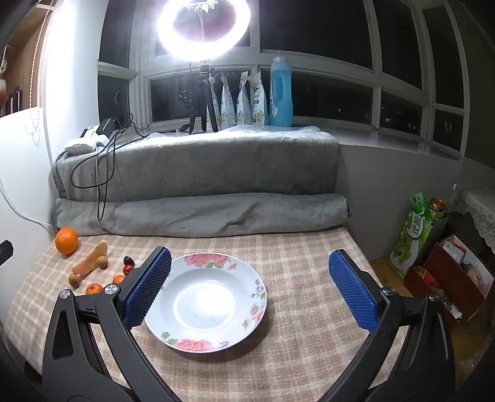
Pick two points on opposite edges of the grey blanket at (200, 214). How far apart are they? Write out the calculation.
Physical size ~ 8.8 cm
Endpoints: (200, 196), (201, 237)
Size in pixels = sqrt((201 - 200)**2 + (237 - 196)**2) = 41 px
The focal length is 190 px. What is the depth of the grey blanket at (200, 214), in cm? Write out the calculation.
Distance from the camera = focal length * physical size / size in pixels = 190 * 8.8 / 41 = 40.8 cm
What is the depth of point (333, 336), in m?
0.185
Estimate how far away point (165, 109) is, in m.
1.038
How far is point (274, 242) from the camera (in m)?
0.381
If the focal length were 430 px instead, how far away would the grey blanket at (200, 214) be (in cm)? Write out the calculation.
Distance from the camera = focal length * physical size / size in pixels = 430 * 8.8 / 41 = 92.3 cm
